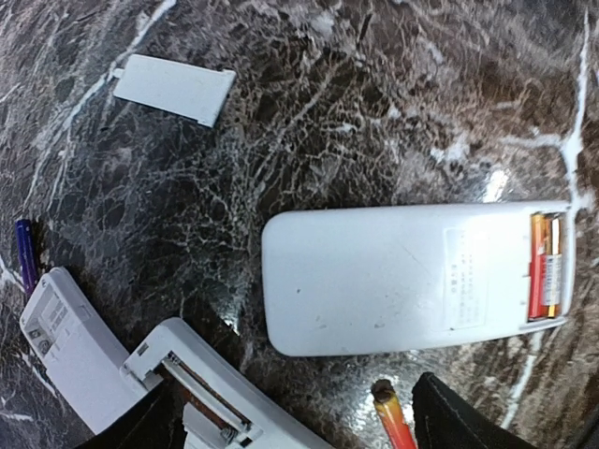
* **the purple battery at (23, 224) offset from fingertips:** 155mm left, 31mm up and 63mm forward
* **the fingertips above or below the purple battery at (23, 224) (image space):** below
